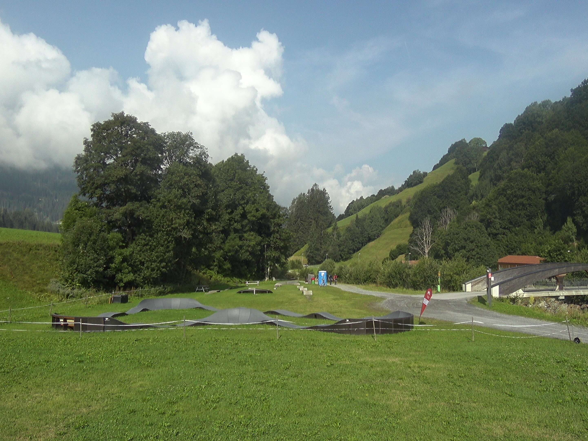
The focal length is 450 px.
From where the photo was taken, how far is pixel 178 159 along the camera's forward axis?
50441mm

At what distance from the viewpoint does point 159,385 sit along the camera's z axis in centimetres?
1064

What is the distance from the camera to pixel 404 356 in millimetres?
14029

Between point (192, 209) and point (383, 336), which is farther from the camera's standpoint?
point (192, 209)

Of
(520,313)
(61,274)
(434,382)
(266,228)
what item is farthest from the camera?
(266,228)

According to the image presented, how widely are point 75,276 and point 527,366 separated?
113ft

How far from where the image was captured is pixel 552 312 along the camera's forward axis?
34559 millimetres

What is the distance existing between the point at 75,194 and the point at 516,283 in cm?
4173

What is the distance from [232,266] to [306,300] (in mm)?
32043

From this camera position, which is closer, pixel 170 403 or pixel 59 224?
pixel 170 403

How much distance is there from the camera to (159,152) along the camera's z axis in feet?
154

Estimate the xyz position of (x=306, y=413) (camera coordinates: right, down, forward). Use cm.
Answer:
(24, 379, 873)

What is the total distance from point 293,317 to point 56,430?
58.0 feet

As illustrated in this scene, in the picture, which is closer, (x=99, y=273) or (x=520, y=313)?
(x=520, y=313)

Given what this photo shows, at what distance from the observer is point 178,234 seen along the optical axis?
4551 centimetres

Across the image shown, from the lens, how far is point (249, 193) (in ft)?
226

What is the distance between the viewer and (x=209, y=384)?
10.7 meters

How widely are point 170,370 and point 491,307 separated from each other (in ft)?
87.3

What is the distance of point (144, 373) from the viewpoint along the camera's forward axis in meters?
11.7

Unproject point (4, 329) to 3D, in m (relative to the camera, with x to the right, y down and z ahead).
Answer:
(-12.78, 4.80, 19.82)

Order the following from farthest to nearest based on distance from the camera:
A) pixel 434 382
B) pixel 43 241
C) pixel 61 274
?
pixel 43 241, pixel 61 274, pixel 434 382

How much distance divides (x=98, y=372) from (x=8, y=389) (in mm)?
2063

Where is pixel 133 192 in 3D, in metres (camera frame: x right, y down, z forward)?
(-15.72, -2.74, 43.85)
